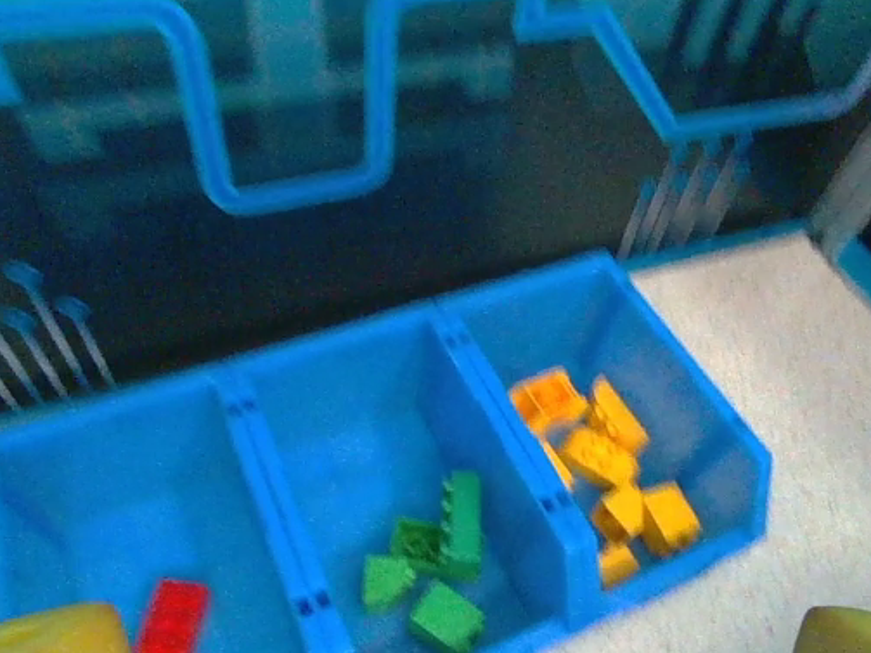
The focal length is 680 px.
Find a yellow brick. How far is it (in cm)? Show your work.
Pixel: (672, 527)
Opposite edges: (644, 527), (691, 508)
Apparent span = sqrt((691 - 644)^2 + (527 - 508)^2) = 51 px
Actual span ≈ 3.7 cm
Depth = focal length * actual span / apparent span = 680 * 3.7 / 51 = 49.3 cm
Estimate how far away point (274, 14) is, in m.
0.382
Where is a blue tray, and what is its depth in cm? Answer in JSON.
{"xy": [248, 475], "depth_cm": 39.8}
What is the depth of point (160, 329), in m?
0.535
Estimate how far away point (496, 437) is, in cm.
43.6
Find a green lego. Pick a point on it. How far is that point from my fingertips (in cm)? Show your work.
Where the fingertips would meet: pixel (455, 643), depth ≈ 9.3 cm
Green lego: pixel (444, 620), depth ≈ 43.8 cm
Ahead = object depth - fingertip depth = 43.8 - 9.3 = 34.5 cm
Right of the fingertips ≈ -0.3 cm
Down from the fingertips ≈ 11.2 cm
Straight-line distance = sqrt(ahead^2 + right^2 + down^2) = sqrt(34.5^2 + (-0.3)^2 + 11.2^2) = 36.3 cm
